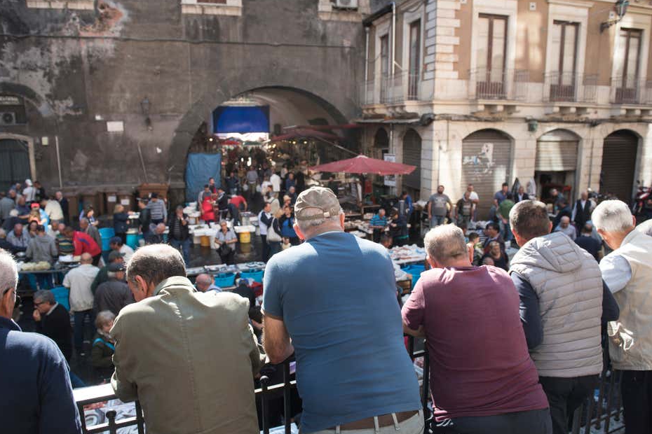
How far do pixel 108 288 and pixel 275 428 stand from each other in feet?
16.4

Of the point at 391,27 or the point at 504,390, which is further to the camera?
the point at 391,27

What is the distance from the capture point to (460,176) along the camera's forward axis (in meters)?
16.5

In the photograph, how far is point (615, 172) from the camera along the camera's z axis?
1873 cm

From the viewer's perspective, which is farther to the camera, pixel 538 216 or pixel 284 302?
pixel 538 216

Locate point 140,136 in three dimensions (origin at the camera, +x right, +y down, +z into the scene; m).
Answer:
(-7.14, -3.10, 18.41)

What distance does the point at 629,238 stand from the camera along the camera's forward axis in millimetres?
3210

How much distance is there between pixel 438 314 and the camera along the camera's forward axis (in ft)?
7.79

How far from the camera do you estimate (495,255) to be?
870 cm

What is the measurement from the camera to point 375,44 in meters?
19.5

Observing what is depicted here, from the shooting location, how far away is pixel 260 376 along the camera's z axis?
8.60 ft

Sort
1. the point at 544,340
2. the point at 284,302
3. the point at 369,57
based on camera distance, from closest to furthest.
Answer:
the point at 284,302 → the point at 544,340 → the point at 369,57

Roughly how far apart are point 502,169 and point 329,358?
1641cm

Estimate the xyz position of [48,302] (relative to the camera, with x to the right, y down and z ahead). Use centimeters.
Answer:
(-361, 111, 624)

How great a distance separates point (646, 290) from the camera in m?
3.02

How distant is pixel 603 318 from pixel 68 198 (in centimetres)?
1803

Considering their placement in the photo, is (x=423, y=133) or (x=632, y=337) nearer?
(x=632, y=337)

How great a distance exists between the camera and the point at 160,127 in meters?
18.5

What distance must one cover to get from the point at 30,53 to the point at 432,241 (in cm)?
1917

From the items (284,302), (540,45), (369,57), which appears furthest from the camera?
(369,57)

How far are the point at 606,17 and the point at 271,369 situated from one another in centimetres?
1867

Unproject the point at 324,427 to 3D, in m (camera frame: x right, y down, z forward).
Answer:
(-0.01, 0.89, 2.03)

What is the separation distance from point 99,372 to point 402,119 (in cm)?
1342
